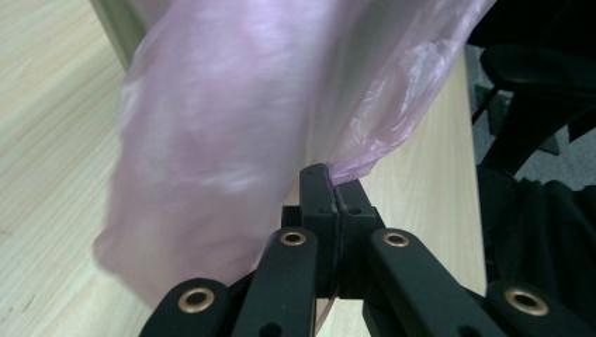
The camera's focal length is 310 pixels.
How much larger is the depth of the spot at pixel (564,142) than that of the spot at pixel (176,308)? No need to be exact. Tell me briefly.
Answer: 129 cm behind.
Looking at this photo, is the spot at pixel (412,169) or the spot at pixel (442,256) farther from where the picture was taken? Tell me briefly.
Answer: The spot at pixel (412,169), by depth.
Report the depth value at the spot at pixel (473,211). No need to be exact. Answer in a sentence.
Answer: That's 26 cm.
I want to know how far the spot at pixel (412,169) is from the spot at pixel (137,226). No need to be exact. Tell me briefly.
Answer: Around 23 cm.
